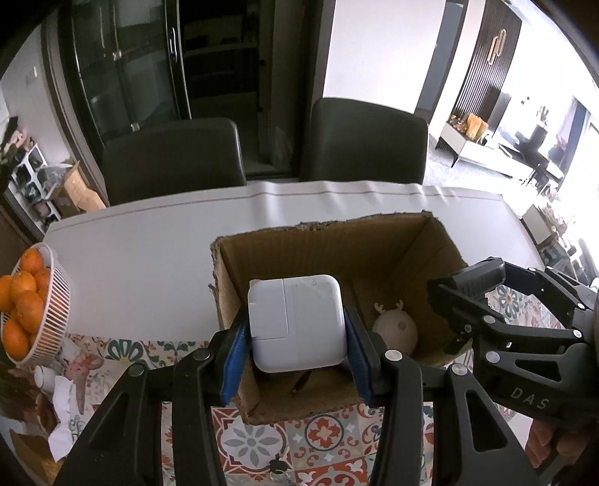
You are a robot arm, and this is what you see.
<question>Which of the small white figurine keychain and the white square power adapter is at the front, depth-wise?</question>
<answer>the white square power adapter</answer>
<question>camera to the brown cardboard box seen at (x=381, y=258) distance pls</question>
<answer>approx. 285 mm</answer>
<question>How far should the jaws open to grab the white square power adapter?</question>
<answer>approx. 42 mm</answer>
